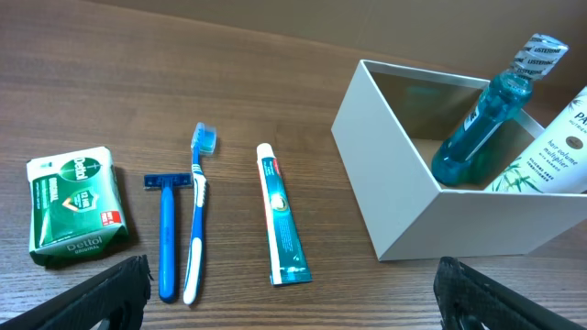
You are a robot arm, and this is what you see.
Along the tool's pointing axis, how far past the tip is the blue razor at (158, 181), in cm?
16.3 cm.
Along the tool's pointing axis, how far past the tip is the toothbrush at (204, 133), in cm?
23.4 cm.
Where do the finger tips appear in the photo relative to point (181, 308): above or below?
Above.
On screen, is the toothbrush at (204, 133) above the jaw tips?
Yes.
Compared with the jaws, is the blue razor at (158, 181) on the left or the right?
Left.
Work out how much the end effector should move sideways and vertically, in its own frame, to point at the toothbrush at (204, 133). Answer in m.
0.097 m to the left; 0.038 m down.
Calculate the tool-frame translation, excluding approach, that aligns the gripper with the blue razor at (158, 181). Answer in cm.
12.2 cm to the left; 5.9 cm down.
